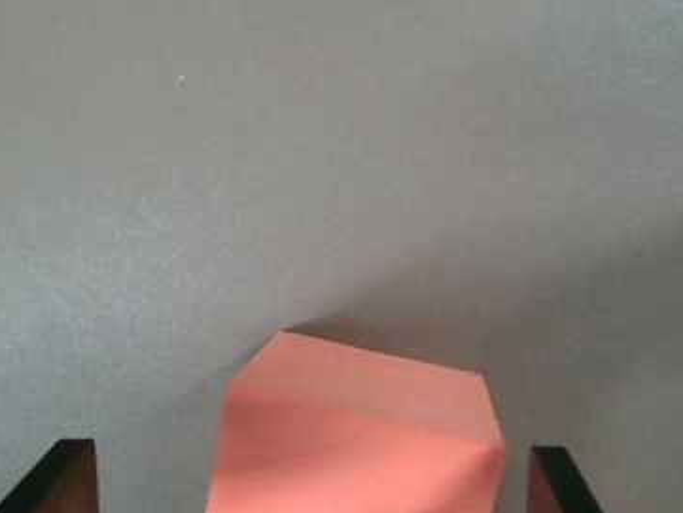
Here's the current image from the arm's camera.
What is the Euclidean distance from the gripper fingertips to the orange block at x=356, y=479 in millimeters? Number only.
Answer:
11
